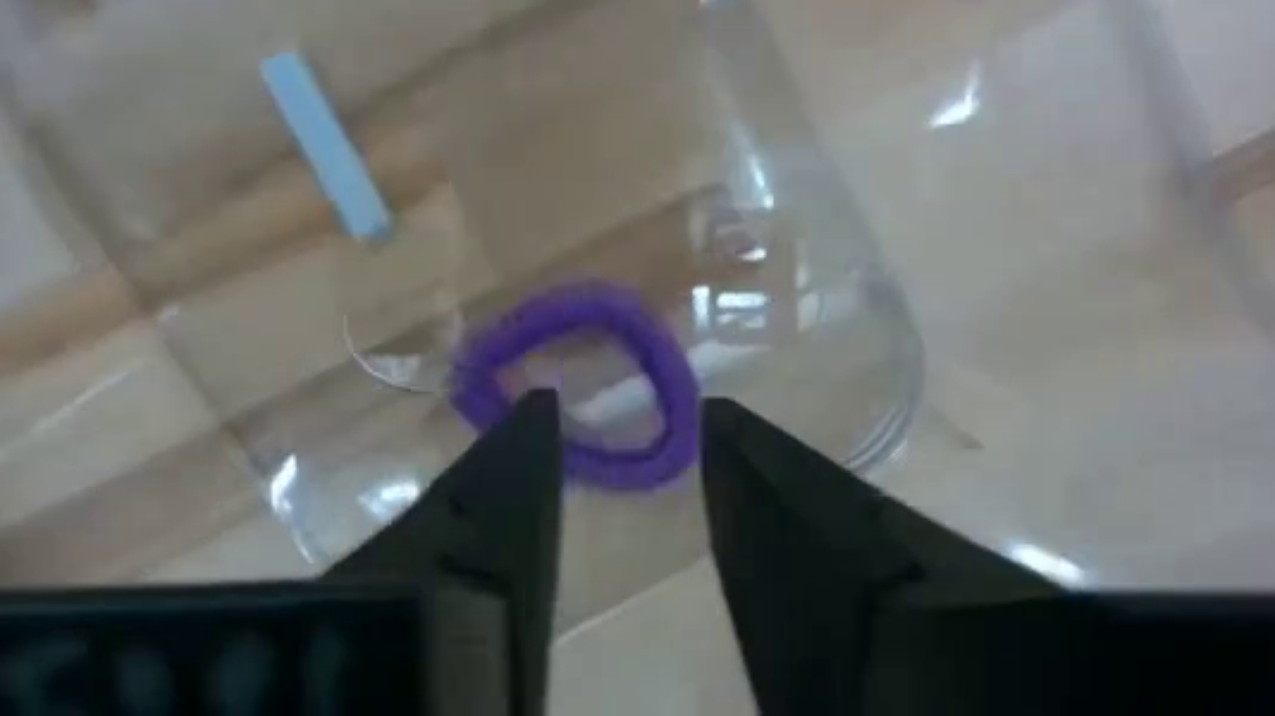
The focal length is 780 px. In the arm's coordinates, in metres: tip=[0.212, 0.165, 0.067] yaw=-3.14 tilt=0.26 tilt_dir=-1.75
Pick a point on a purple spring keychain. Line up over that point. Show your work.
Purple spring keychain: pixel (576, 387)
Spot straight below the gripper: (602, 350)
Offset right in the picture ≈ -0.006 m
Offset up in the picture ≈ -0.008 m
Picture right, in the arm's axes = (cos(yaw), sin(yaw)) = (cos(-3.14), sin(-3.14)) = (-1.000, -0.002)
Picture up, in the arm's axes = (-sin(yaw), cos(yaw)) = (0.002, -1.000)
Move = offset right × picture right + offset up × picture up = -0.006 × (-1.000, -0.002) + (-0.008) × (0.002, -1.000) = (0.006, 0.008) m
New position = tip + move = (0.212, 0.165) + (0.006, 0.008) = (0.218, 0.173) m
Length of the move = √(0.006² + 0.008²) = 0.010 m
Lined up before the move (within 0.02 m)? 0.010 < 0.02, so yes
